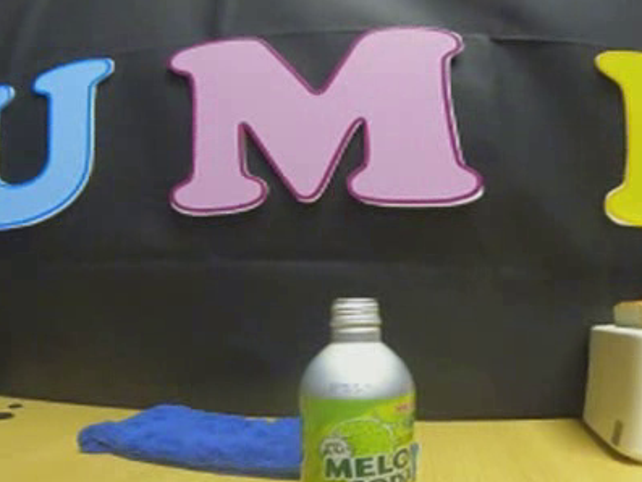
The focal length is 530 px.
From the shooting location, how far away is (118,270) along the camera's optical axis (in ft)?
2.131

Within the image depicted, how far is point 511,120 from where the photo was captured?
586 millimetres

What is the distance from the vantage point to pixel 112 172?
0.648 m

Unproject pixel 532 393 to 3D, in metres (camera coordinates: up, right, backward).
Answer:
(-0.209, 0.272, -0.585)

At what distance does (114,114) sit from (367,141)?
0.343 m

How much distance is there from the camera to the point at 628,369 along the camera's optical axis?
0.450 metres

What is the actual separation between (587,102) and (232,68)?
0.448 meters

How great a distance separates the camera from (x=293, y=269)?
618 mm

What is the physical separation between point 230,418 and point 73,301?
0.992 feet

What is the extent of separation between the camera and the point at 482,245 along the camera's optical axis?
1.937ft

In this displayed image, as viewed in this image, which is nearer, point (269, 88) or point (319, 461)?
point (319, 461)

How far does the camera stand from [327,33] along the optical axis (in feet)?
2.015

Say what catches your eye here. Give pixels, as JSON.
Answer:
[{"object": "green water bottle", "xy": [356, 440]}]

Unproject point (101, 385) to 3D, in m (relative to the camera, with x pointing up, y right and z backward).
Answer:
(-0.226, -0.317, -0.661)

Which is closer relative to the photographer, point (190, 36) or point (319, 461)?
point (319, 461)

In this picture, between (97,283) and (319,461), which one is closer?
(319,461)

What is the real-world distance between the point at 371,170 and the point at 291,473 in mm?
387

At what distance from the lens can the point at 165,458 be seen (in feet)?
1.476
